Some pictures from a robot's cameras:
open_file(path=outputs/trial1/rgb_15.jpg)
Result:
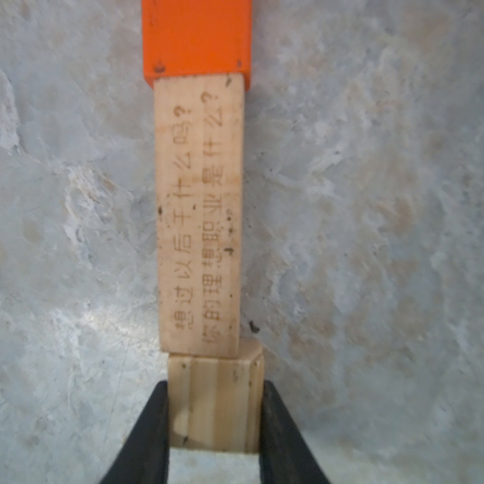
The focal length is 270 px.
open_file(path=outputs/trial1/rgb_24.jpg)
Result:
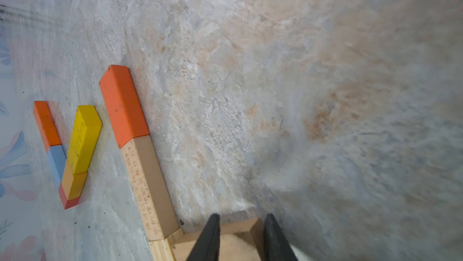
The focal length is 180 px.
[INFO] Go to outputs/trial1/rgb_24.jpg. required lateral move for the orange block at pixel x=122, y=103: left
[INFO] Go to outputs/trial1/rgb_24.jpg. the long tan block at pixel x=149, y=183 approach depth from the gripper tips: 4.0 centimetres
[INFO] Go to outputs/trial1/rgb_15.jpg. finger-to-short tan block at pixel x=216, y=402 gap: 1.2 centimetres
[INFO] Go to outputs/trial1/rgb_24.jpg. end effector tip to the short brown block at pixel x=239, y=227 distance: 0.8 centimetres
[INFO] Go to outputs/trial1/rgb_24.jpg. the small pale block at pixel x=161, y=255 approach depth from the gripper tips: 1.6 centimetres
